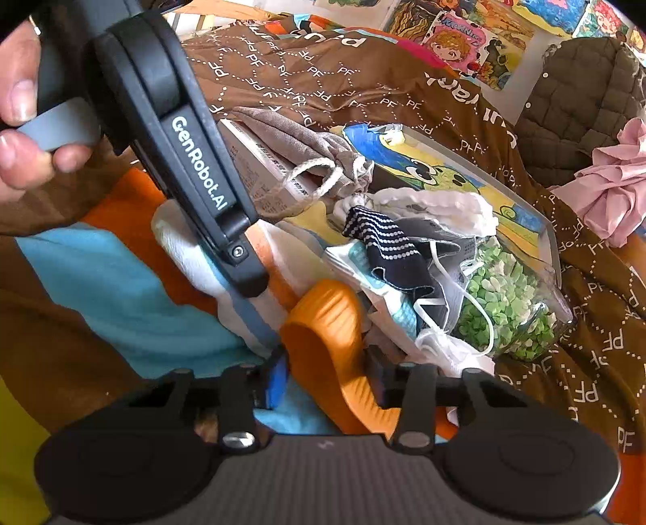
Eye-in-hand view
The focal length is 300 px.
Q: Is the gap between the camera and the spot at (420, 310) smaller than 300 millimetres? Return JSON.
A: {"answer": true}
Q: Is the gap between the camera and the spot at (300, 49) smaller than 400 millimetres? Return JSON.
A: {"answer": false}
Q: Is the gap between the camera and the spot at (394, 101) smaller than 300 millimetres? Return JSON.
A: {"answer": false}
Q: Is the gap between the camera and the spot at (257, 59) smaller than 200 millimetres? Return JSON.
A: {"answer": false}
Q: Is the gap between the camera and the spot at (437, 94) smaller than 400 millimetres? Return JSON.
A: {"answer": false}
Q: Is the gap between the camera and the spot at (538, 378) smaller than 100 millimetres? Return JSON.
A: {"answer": false}
